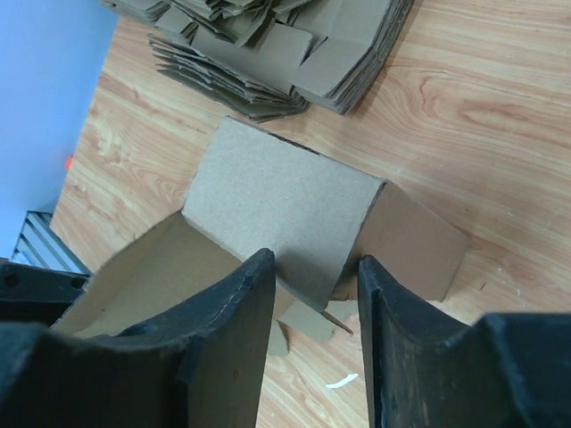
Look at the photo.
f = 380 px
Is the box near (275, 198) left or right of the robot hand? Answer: left
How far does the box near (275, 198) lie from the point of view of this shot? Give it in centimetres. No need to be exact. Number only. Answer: 16
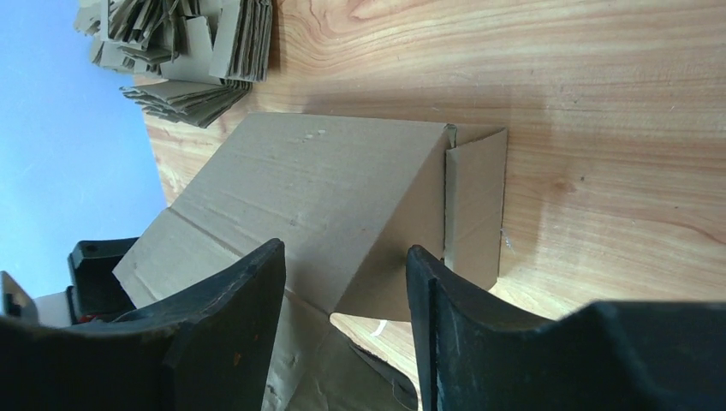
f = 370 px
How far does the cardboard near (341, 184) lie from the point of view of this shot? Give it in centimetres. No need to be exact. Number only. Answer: 17
